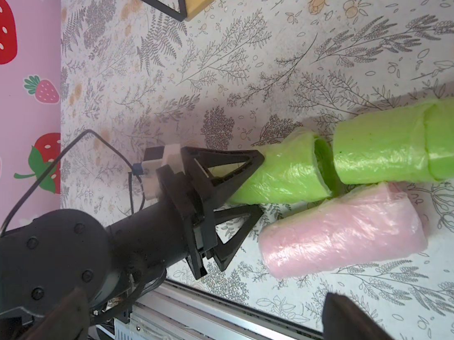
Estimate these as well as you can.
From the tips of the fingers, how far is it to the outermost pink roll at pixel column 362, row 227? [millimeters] 178 mm.
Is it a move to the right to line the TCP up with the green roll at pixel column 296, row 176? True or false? True.
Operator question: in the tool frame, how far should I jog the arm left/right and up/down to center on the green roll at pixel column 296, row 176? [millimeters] 85 mm to the right, then 40 mm down.
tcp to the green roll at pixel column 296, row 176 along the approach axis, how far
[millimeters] 158 mm.
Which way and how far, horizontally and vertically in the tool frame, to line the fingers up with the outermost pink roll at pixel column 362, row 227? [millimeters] 126 mm to the right, then 57 mm down.
